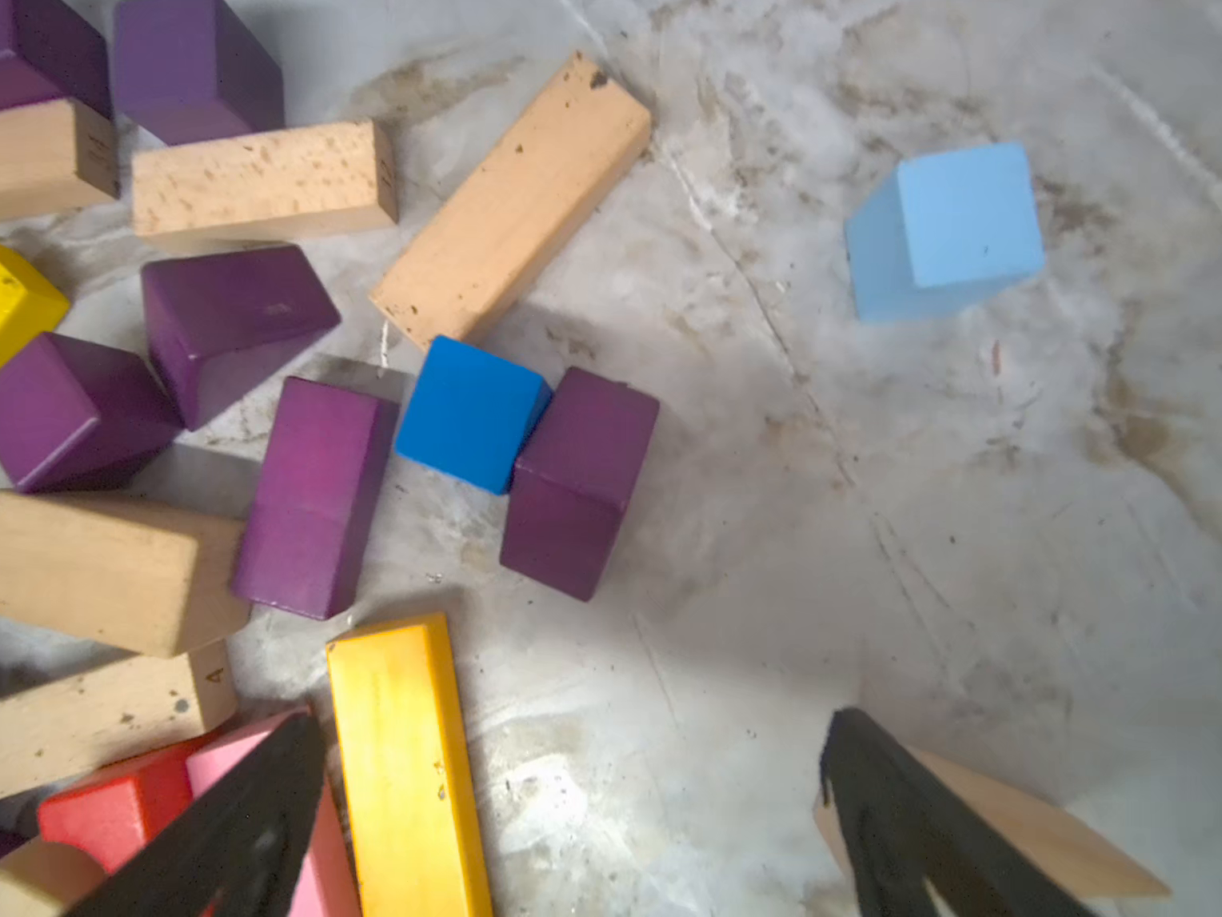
Given that the purple brick located at (244, 308) won't move, must the purple cube located at (585, 451) go left or right to reach it?
Left.

Look at the purple cube located at (585, 451): is the matte purple wooden bar located at (73, 411) to its left or its right in the photo?
Left.

width of the purple cube located at (585, 451) more than 1 centimeter?
Yep.

Up or down in the image: which way must the purple cube located at (585, 451) move to reach the purple brick located at (244, 308)?
Up.

